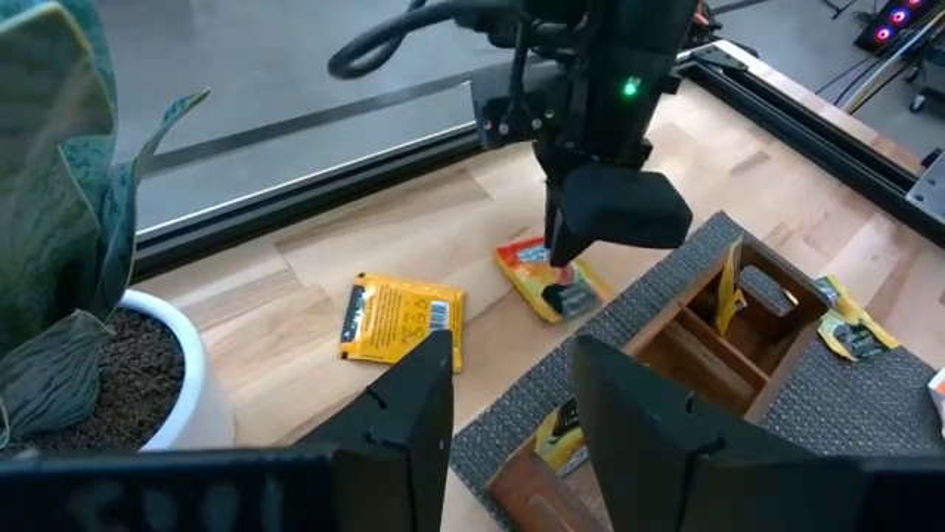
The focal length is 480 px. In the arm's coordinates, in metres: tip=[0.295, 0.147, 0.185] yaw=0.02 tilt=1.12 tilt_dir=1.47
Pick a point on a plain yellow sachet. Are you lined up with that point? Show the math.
Plain yellow sachet: at (399, 319)
Going straight down, the gripper lands: below the image
Gap right in the image ≈ -0.020 m
Gap up in the image ≈ 0.127 m
Image right, in the arm's axes = (cos(yaw), sin(yaw)) = (cos(0.02), sin(0.02)) = (1.000, 0.020)
Image up, in the arm's axes = (-sin(yaw), cos(yaw)) = (-0.020, 1.000)
Move = gap right × image right + gap up × image up = -0.020 × (1.000, 0.020) + 0.127 × (-0.020, 1.000) = (-0.023, 0.127) m
Target = tip + move = (0.295, 0.147) + (-0.023, 0.127) = (0.272, 0.274) m
Distance to move = √((-0.023)² + 0.127²) = 0.129 m
Lined up (within 0.02 m)? 0.129 ≥ 0.02, so no
